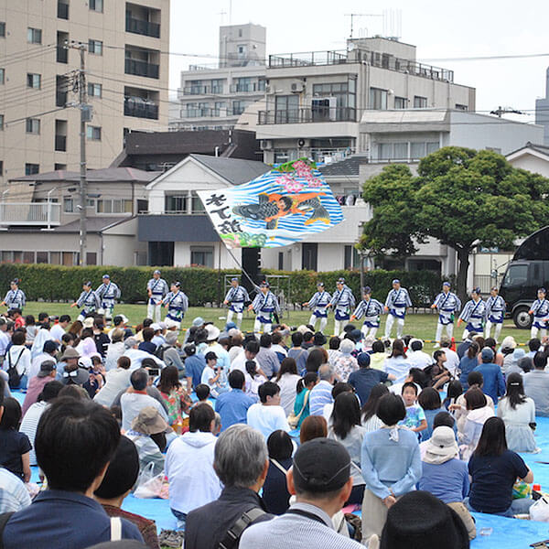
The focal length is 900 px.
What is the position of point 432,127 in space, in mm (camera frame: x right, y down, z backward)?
(7063, -6572, -40156)

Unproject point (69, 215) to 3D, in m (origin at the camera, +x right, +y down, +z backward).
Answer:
(-10.58, -3.05, -46.44)

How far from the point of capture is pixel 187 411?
453 inches

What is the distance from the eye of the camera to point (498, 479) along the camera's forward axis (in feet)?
27.1

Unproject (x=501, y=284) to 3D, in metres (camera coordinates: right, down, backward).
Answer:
(7.51, 0.32, -29.64)

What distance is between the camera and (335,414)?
8.00 m

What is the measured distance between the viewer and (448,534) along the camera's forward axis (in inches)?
121

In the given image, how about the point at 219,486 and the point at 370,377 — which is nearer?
the point at 219,486

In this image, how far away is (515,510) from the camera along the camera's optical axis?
844 cm

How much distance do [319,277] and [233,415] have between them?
2601 cm

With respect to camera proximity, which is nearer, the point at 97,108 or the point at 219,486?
the point at 219,486

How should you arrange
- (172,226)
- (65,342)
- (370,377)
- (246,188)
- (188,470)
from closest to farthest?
(188,470) < (370,377) < (65,342) < (246,188) < (172,226)

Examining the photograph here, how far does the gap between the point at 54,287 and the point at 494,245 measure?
62.4ft

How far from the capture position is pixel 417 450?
6.94 m

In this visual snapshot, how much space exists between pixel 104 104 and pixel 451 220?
2979 centimetres

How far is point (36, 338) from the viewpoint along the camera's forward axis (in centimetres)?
1550

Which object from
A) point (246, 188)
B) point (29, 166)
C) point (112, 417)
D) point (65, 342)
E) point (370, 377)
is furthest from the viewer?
point (29, 166)

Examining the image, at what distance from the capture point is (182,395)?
1123 cm

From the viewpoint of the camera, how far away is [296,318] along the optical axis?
30.7m

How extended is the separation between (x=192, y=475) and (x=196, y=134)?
43.5 m

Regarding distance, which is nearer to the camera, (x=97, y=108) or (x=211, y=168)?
(x=211, y=168)

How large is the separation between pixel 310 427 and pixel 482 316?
58.2 feet

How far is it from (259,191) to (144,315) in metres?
6.88
